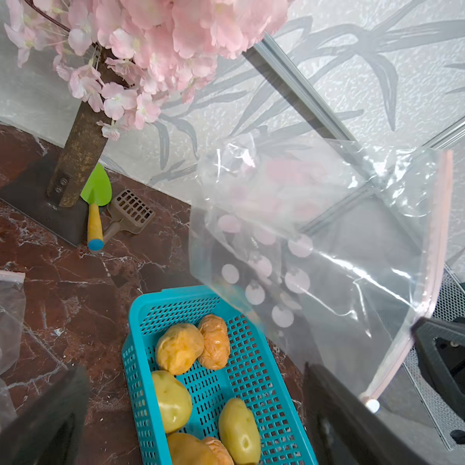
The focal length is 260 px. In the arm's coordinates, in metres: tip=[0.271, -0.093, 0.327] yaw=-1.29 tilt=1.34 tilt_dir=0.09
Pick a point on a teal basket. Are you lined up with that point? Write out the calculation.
Teal basket: at (250, 380)
Spot straight below the gripper: below the image
Error right in the image ≈ 0.330 m
Error up in the image ≈ 0.130 m
Image right, in the arm's axes = (cos(yaw), sin(yaw)) = (cos(-1.29), sin(-1.29)) = (0.277, -0.961)
Image up, in the arm's axes = (-sin(yaw), cos(yaw)) = (0.961, 0.277)
Move = error right × image right + error up × image up = 0.330 × (0.277, -0.961) + 0.130 × (0.961, 0.277) = (0.216, -0.281) m
Target = tip + move = (0.271, -0.093) + (0.216, -0.281) = (0.487, -0.374) m
Length of the move = √(0.216² + (-0.281)²) = 0.354 m
Lined up (within 0.02 m)? 0.354 ≥ 0.02, so no
